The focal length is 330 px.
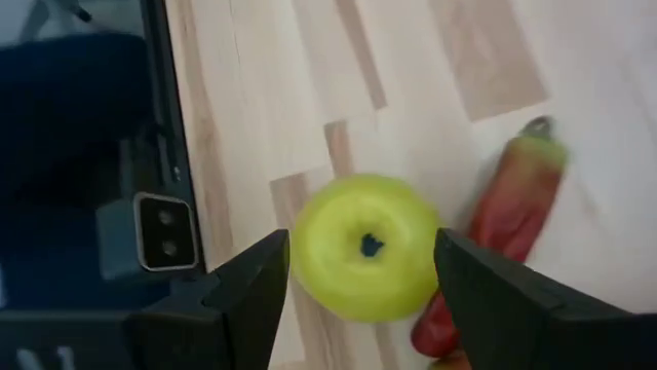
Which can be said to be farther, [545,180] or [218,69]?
[218,69]

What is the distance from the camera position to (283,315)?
20.3cm

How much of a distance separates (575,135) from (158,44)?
29.2 cm

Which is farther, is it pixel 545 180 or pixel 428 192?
pixel 428 192

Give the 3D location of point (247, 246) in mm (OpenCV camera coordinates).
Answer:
(-54, 39, 215)

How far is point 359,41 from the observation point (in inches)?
8.73

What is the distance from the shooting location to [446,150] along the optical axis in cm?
19.8

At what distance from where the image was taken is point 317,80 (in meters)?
0.22

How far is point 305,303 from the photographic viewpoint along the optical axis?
7.91 inches

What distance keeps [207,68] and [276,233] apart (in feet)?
0.62

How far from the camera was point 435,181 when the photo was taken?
0.645 ft

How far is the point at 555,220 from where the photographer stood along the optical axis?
17.9 cm

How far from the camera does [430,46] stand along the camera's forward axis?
0.691 ft

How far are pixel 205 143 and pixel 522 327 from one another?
8.66 inches

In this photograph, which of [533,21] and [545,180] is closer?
[545,180]

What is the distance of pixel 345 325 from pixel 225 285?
14.3cm

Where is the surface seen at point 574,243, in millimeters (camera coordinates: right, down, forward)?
(130, 30, 175)

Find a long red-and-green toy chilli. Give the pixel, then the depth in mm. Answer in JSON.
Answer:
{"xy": [503, 220], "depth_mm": 157}

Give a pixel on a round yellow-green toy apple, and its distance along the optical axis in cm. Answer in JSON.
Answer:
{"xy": [361, 247], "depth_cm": 15.8}
